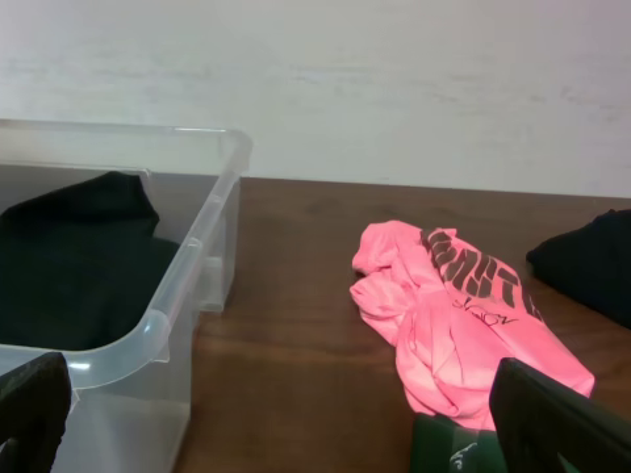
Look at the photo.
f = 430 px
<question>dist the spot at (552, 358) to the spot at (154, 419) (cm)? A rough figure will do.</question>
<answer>25</answer>
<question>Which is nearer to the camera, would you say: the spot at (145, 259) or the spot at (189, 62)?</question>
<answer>spot at (145, 259)</answer>
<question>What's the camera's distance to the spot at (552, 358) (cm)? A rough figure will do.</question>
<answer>29</answer>
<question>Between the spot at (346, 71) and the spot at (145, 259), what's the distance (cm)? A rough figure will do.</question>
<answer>36</answer>
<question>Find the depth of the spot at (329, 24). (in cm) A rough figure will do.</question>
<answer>52</answer>
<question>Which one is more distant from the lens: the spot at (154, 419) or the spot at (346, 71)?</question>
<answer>spot at (346, 71)</answer>
